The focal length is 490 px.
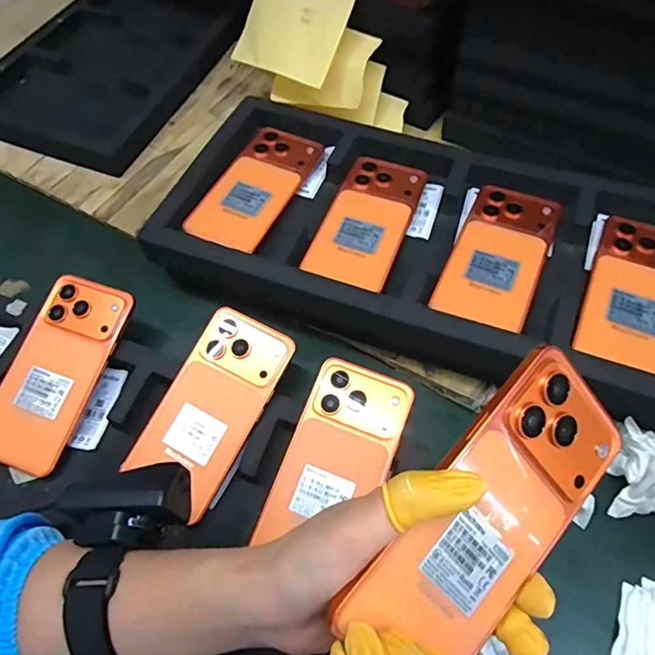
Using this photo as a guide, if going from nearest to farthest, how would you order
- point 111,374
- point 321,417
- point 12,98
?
1. point 321,417
2. point 111,374
3. point 12,98

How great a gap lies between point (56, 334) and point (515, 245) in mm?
404

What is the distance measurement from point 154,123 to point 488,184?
390 mm

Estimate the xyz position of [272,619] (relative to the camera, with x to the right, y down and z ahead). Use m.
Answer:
(-0.024, 0.127, 0.202)

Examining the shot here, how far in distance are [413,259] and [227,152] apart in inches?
8.64

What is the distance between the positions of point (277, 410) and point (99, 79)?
1.768 feet

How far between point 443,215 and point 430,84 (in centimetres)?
20.6

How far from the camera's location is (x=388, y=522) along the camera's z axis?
0.191m

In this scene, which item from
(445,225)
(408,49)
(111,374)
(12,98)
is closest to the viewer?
(111,374)

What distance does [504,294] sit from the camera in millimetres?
407

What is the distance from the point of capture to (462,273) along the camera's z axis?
41.9 cm

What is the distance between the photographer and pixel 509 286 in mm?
411

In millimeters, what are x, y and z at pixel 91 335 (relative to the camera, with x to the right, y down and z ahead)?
(-199, 8, 404)

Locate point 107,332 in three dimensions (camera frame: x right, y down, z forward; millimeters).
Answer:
(-186, 5, 404)

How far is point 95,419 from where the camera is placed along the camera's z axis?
0.401 m

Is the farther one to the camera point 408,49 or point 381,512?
point 408,49

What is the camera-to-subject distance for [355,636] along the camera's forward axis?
18.4 centimetres

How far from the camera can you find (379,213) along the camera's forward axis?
1.503 feet

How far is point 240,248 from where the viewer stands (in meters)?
0.430

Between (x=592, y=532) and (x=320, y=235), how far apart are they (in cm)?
33.0

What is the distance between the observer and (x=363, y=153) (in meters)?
0.496

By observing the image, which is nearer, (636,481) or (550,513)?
(550,513)

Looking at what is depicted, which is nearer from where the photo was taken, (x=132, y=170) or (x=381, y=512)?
(x=381, y=512)
